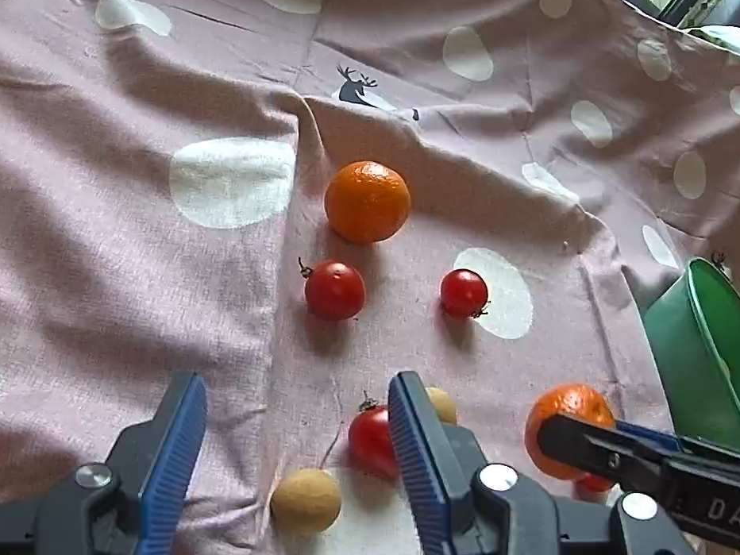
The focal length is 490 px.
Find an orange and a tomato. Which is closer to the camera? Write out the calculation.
Orange: pixel (367, 198), depth ≈ 25.4 cm
Tomato: pixel (336, 288), depth ≈ 22.8 cm
Compare the depths: 22.8 < 25.4
Closer: tomato
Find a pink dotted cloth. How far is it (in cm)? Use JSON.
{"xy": [54, 187], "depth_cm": 20.7}
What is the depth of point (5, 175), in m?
0.20
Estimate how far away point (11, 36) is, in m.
0.26
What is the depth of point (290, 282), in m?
0.24
